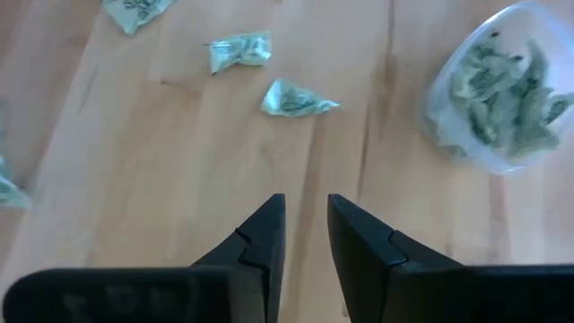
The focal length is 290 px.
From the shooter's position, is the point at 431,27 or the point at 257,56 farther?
the point at 431,27

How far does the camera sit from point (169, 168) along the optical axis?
206 mm

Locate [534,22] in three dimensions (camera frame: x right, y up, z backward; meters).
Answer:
(0.206, 0.114, -0.241)

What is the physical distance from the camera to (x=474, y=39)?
0.218 m

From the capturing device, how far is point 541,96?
0.217m

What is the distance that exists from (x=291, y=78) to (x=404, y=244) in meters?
0.188

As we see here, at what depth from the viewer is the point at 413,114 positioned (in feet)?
0.821

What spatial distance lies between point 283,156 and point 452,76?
13.9 cm

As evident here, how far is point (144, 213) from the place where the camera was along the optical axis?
0.197 m

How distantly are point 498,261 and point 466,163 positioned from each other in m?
0.083

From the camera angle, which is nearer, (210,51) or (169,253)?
(169,253)

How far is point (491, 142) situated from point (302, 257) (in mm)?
170

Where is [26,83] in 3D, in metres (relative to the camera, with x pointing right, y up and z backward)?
(-0.177, 0.052, -0.199)

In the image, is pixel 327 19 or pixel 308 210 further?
pixel 327 19

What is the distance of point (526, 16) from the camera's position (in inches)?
9.49

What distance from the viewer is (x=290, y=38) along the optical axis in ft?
0.794

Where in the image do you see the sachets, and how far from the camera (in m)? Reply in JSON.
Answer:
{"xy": [300, 100], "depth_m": 0.226}

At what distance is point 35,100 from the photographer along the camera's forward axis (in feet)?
0.648
